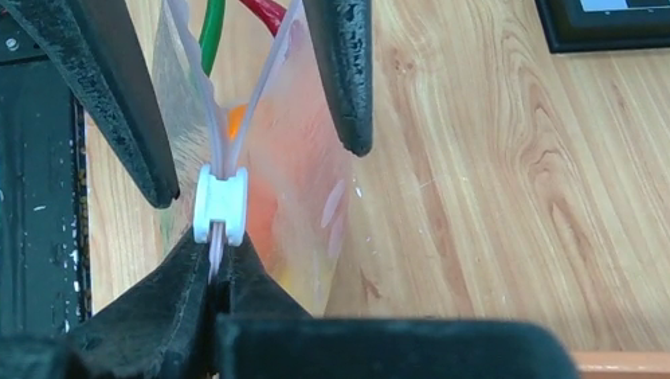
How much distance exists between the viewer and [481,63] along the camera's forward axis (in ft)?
1.68

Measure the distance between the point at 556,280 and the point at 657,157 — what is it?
0.14m

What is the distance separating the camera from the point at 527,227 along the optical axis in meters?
0.46

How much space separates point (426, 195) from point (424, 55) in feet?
0.42

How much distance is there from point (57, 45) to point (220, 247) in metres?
0.06

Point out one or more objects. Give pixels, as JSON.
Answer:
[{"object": "pink zipper", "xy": [220, 204]}]

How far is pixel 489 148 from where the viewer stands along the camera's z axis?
485 mm

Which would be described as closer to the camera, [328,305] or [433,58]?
[328,305]

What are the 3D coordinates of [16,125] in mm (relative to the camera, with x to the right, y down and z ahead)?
(-264, -53, 443)

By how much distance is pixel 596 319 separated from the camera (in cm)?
44.4

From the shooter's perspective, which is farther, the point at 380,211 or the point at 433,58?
the point at 433,58

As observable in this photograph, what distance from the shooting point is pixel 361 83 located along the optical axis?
0.361ft

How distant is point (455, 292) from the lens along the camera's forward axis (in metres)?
0.44

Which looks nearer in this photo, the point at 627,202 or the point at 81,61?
the point at 81,61

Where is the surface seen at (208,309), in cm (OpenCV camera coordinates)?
(-2.1, 2.0, 9.4)

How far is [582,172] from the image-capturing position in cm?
48.6

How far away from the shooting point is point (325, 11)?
97 mm

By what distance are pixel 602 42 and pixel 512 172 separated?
14.8 cm
